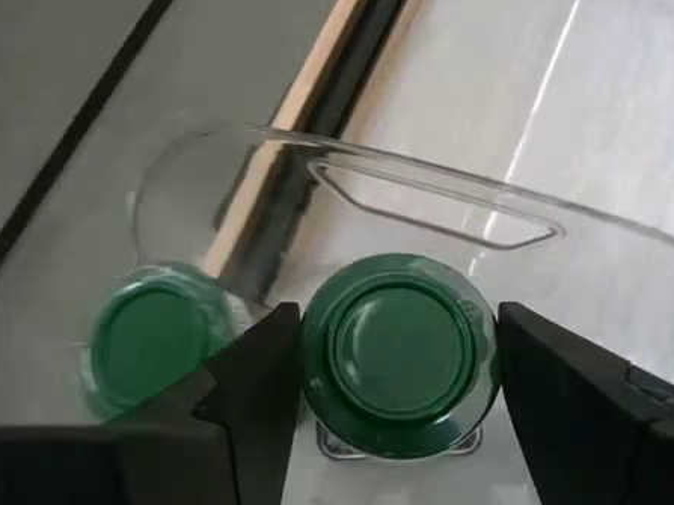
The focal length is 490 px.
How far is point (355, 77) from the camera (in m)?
0.267
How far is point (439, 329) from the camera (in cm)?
9.4
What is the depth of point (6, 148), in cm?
140.5
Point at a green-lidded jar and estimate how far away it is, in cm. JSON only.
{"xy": [395, 338], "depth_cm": 9.4}
